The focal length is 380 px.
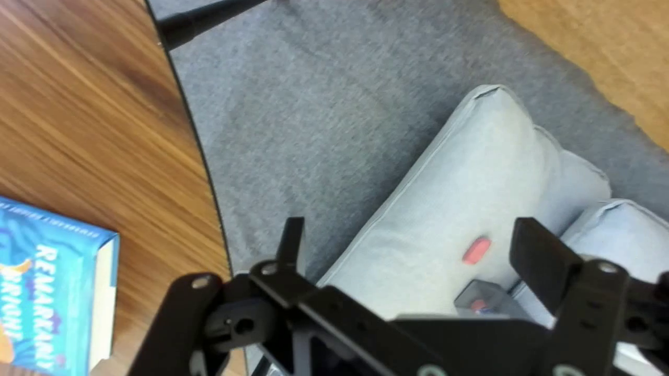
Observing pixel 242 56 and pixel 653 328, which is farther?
pixel 242 56

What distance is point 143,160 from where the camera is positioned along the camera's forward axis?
0.32 meters

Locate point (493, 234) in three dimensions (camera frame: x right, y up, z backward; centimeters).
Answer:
(33.4, -9.4, -82.3)

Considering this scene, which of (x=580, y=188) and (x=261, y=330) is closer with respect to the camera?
(x=261, y=330)

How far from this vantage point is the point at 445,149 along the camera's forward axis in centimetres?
78.7

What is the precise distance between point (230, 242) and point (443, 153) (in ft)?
1.71

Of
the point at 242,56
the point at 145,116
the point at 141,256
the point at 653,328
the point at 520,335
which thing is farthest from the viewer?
the point at 242,56

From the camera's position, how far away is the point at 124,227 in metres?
0.34

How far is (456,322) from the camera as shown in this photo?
9.6cm

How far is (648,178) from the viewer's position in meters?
1.06

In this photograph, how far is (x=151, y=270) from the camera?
0.36 metres

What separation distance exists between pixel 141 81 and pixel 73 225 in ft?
0.48

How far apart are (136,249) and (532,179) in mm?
772

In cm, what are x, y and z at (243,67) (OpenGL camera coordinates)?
(-18.6, 24.5, -75.9)

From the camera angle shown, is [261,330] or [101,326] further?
[101,326]

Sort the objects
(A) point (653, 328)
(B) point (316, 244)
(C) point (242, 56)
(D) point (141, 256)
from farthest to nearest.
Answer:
(B) point (316, 244)
(C) point (242, 56)
(D) point (141, 256)
(A) point (653, 328)

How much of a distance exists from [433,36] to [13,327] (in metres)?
0.81

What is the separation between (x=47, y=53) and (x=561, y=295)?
36.9 cm

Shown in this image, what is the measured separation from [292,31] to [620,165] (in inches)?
37.03

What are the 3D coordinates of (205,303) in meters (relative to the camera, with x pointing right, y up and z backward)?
(-0.034, -0.029, -0.100)

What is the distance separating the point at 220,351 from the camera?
11.1 cm

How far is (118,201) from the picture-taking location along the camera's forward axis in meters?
0.33

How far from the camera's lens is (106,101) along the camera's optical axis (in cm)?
30.4
